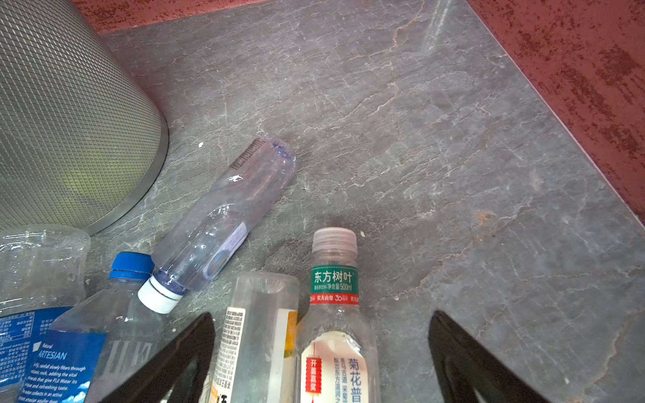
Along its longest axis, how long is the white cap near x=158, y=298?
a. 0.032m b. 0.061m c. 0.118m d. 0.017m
a
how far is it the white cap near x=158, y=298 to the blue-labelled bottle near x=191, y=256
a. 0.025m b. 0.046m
b
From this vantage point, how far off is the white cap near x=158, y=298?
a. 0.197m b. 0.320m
a
